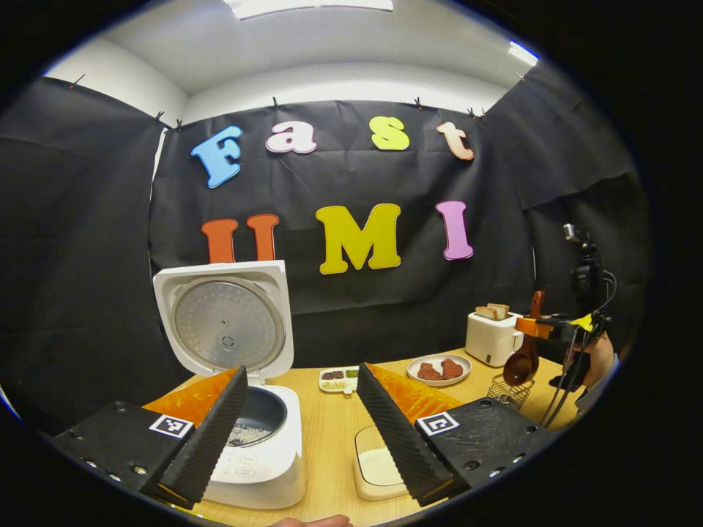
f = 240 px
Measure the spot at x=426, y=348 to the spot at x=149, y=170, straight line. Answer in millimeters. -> Looks like 1522 millimeters.
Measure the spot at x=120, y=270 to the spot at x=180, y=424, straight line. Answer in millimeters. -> Looks like 906 millimeters.
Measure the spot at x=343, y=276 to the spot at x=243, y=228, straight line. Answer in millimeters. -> Looks like 442 millimeters.
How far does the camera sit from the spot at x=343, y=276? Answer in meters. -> The spot at x=343, y=276 sits about 0.897 meters away.
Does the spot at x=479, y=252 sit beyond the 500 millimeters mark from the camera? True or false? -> true
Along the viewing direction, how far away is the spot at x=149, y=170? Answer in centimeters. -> About 66.5 centimeters.
